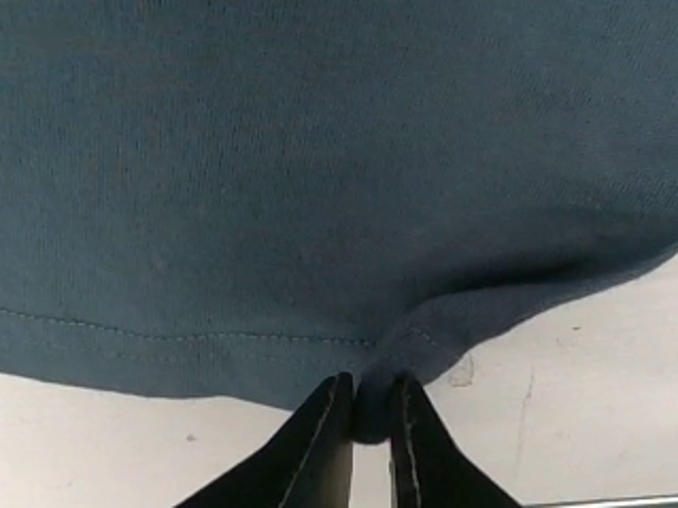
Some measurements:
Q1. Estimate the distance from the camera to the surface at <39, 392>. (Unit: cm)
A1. 18.9

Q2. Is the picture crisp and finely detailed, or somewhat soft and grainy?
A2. The picture is somewhat soft and grainy, with limited fine detail.

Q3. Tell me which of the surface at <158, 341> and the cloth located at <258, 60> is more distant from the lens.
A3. surface at <158, 341>

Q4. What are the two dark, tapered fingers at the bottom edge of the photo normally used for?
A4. Gripping and picking up objects

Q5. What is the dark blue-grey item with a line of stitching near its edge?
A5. It is a piece of fabric with a stitched hem, possibly a garment.

